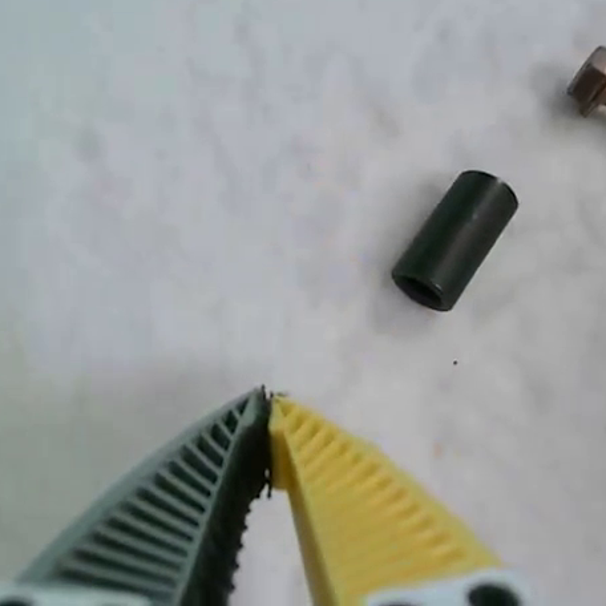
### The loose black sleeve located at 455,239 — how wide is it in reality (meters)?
It's about 0.018 m across.

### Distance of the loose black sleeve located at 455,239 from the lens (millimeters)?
I'd say 155 mm.

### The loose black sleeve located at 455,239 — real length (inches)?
It's about 1.5 in long.

